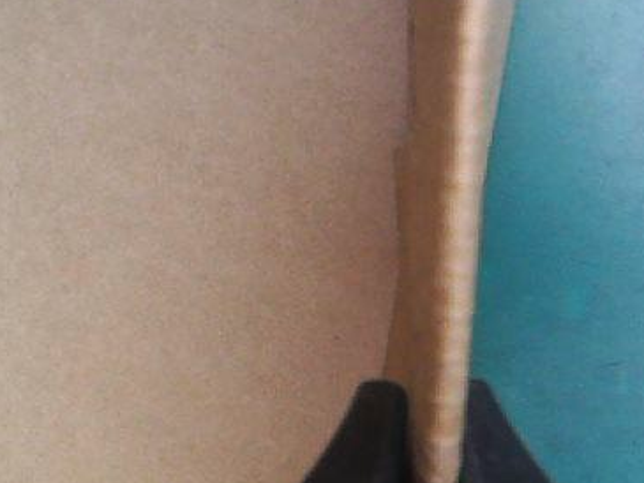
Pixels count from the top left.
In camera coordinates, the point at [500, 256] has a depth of 19 cm.
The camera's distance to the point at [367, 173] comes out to 18 cm.
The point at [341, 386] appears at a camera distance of 19 cm.
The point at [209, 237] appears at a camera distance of 19 cm.
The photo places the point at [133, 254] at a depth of 20 cm.
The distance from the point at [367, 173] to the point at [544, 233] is 4 cm.
